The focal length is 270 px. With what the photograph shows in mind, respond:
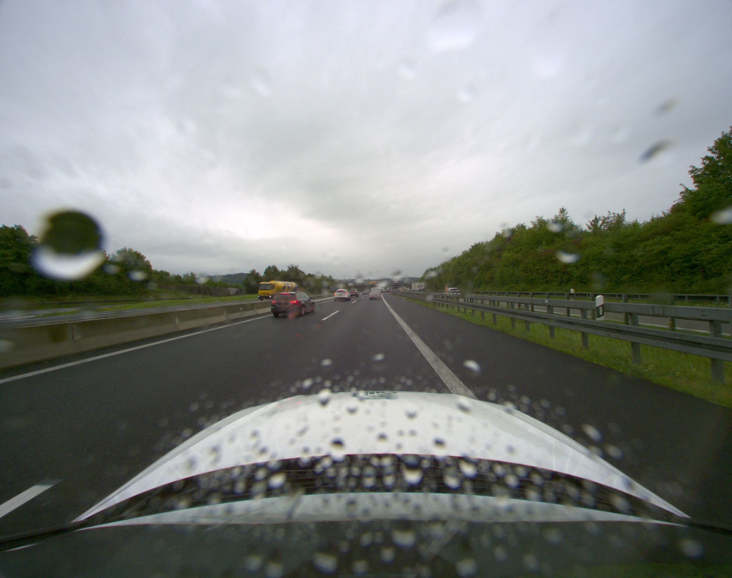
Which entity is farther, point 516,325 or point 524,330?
point 516,325

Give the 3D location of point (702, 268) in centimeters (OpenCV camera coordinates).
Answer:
(2312, -129, 1913)

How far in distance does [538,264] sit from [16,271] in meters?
70.2

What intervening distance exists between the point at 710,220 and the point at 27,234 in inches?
3117

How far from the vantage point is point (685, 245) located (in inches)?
768

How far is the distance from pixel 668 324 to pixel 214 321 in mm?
17962

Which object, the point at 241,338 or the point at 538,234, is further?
the point at 538,234

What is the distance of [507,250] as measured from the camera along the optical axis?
5048 cm

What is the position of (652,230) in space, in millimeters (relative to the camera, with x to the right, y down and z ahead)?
(23928, -4792, 23305)

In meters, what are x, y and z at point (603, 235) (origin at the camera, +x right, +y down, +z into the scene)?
(27.04, -5.99, 31.85)

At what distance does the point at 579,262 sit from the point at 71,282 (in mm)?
73514

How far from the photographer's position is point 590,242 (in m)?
31.6

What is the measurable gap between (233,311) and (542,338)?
1429cm

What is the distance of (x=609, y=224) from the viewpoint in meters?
30.5

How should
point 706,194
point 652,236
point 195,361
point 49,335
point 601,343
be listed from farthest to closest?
point 652,236 → point 706,194 → point 601,343 → point 49,335 → point 195,361

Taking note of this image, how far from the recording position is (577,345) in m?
6.91

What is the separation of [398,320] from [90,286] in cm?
6219

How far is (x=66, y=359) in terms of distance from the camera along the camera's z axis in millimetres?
6325

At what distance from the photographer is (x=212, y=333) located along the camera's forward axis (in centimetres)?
1006

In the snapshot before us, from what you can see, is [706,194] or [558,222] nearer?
[706,194]

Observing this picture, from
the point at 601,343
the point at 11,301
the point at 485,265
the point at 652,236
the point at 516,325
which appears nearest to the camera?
the point at 601,343

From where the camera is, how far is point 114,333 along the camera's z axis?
801 cm

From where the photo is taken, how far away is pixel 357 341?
26.4 feet
